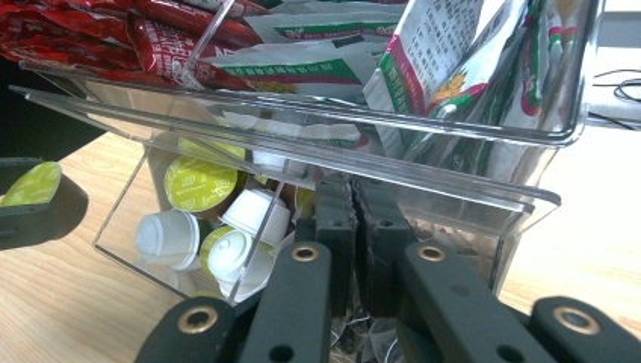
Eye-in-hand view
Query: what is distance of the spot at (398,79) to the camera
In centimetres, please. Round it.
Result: ~11 cm.
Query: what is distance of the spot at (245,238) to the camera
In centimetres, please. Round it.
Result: ~23 cm.
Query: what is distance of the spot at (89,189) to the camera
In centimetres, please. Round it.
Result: ~43 cm.
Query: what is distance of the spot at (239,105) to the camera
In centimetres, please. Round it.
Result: ~12 cm.
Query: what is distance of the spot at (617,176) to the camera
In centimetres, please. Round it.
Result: ~33 cm.
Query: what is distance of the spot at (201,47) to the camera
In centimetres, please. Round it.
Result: ~14 cm.
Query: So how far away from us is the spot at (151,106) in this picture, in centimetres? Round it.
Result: ~15 cm.
